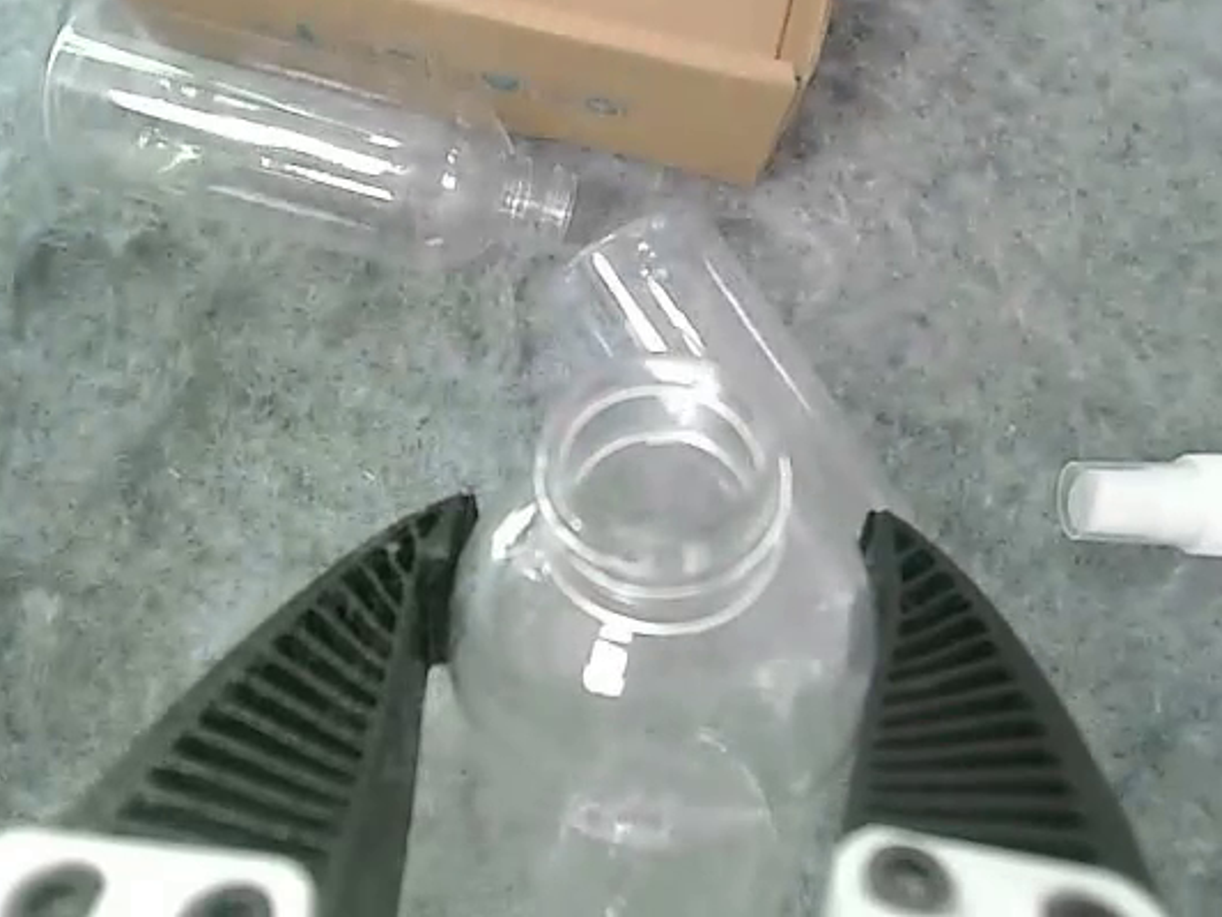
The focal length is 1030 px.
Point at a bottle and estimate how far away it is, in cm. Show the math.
Position in the image: (380, 180)
Edges: (48, 74), (567, 223)
Apparent span = √((567 - 48)² + (223 - 74)²) = 540 px
Real span ≈ 12.4 cm
Depth = focal length · real span / apparent span = 1030 · 12.4 / 540 = 23.7 cm
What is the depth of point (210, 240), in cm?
25.9
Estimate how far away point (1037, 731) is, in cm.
9.2
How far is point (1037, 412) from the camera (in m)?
0.259
